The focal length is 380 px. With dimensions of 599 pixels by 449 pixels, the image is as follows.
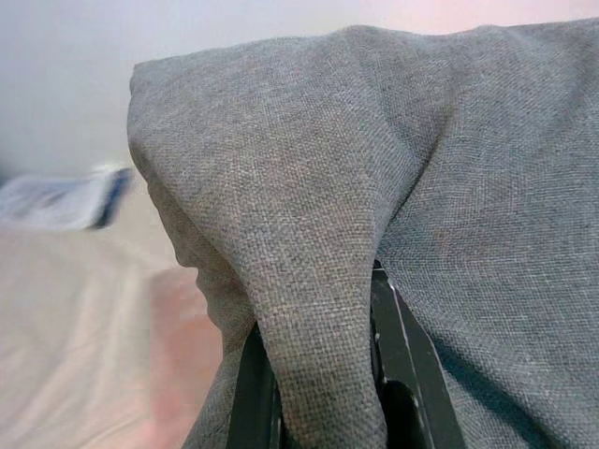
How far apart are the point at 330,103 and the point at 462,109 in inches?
1.57

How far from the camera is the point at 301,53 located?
12.5cm

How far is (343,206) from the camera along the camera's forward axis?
0.08m

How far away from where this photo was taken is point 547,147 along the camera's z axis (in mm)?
109

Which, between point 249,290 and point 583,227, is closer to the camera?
point 249,290

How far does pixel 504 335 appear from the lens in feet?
0.30

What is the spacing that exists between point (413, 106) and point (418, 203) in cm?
3.0

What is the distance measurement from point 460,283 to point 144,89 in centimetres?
13.0

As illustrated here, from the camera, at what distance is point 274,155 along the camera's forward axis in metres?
0.09

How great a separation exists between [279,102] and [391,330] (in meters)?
0.07

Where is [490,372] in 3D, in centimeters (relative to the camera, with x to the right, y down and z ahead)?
(4.3, 3.4, 8.5)

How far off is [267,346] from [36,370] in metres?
0.65

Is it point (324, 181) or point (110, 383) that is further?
point (110, 383)

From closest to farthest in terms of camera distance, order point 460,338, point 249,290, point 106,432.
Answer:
point 249,290 → point 460,338 → point 106,432

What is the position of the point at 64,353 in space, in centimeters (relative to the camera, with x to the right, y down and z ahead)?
(-35.7, 19.6, 56.4)

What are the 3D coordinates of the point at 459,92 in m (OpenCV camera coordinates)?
(0.047, -0.039, 0.113)

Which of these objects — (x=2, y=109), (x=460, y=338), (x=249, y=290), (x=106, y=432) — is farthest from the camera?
(x=2, y=109)

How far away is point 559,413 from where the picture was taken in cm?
7.9

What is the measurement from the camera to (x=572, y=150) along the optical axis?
10.8 centimetres

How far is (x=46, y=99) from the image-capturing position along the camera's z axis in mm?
789

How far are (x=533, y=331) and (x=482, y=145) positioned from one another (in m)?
0.05

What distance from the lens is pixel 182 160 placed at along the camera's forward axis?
0.10 meters

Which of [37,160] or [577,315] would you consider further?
[37,160]
